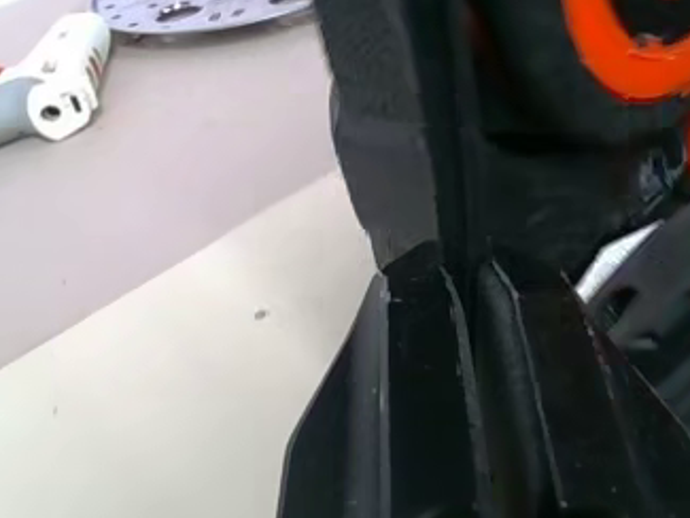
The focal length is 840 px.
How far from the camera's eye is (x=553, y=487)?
0.201 feet

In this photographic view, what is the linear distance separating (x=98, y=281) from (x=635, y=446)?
22.9 centimetres

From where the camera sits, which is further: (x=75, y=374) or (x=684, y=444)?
(x=75, y=374)

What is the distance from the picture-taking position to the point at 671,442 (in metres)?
0.065

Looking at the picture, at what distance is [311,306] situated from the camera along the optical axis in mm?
228

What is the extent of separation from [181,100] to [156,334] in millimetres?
157

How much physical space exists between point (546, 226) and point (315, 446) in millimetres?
54

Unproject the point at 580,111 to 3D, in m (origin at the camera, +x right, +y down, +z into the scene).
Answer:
(0.028, -0.018, 0.098)

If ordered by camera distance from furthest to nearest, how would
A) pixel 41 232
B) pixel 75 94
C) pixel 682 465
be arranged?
pixel 75 94 > pixel 41 232 > pixel 682 465

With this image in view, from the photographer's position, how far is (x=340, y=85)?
96 mm

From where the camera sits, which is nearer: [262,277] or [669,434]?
[669,434]

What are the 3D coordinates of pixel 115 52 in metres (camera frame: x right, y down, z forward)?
(-0.114, -0.104, 0.423)

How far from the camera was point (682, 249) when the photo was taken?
0.422 ft

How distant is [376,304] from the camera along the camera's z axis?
0.080 metres

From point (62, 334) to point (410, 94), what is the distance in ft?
0.632

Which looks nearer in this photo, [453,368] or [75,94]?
[453,368]

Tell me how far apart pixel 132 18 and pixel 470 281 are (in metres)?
0.381

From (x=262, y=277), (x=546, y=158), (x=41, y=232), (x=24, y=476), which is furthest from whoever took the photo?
(x=41, y=232)

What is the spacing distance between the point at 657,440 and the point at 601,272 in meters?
0.056

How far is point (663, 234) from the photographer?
0.124m

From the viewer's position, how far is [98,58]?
15.24 inches

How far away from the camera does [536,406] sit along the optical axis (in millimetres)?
66

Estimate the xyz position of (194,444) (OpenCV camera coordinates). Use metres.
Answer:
(-0.035, 0.043, 0.200)
